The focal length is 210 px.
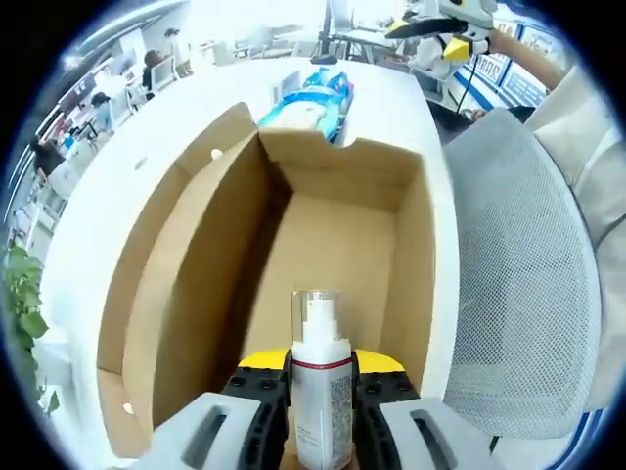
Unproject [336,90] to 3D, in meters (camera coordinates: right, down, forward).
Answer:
(0.026, -0.305, 0.290)

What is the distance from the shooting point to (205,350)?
0.138 metres

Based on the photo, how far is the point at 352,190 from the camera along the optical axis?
0.696ft

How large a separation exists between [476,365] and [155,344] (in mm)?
289

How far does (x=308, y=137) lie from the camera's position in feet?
0.517

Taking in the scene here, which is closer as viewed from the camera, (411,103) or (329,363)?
(329,363)

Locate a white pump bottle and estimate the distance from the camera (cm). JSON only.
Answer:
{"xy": [321, 393], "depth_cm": 8.9}

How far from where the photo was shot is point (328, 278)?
7.82 inches

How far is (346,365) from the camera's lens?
0.097 m

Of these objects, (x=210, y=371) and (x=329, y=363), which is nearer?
(x=329, y=363)

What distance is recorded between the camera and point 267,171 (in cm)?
19.5

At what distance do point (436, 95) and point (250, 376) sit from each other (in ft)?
5.861

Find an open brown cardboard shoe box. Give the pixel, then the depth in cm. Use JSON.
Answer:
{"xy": [187, 294], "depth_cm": 11.7}

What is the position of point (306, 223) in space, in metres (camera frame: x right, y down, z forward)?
(-0.017, -0.035, 0.221)

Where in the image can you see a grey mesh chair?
[517, 275]

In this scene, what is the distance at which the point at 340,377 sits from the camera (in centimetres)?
9.4

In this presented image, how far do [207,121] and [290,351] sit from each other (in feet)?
1.517

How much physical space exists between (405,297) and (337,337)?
7.3 centimetres

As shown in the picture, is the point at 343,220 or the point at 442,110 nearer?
the point at 343,220

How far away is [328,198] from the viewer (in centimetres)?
23.2
